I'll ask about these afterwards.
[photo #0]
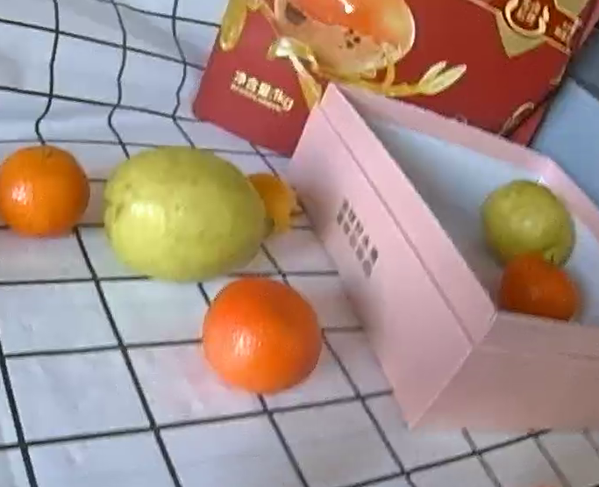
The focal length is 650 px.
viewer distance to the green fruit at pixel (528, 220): 41 cm
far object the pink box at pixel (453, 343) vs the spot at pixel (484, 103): the spot at pixel (484, 103)
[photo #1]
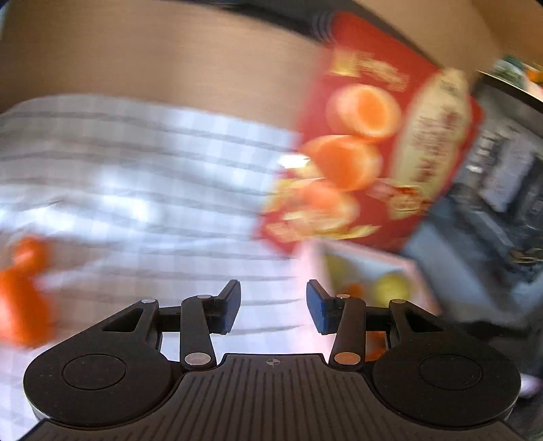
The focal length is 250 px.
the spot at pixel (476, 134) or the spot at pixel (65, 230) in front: the spot at pixel (65, 230)
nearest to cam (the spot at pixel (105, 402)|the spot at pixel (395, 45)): the spot at pixel (105, 402)
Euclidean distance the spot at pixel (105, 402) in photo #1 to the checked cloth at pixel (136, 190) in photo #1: 28 cm
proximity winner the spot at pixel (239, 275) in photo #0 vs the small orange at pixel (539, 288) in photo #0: the spot at pixel (239, 275) in photo #0
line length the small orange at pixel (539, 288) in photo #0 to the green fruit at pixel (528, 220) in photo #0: 6 cm
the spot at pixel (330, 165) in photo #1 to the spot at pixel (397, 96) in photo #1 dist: 13 cm
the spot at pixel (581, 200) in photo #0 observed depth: 43 cm
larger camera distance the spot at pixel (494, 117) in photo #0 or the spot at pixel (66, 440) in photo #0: the spot at pixel (494, 117) in photo #0
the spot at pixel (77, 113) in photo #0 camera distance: 36 cm
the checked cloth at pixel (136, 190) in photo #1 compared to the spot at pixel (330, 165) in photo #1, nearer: the checked cloth at pixel (136, 190) in photo #1
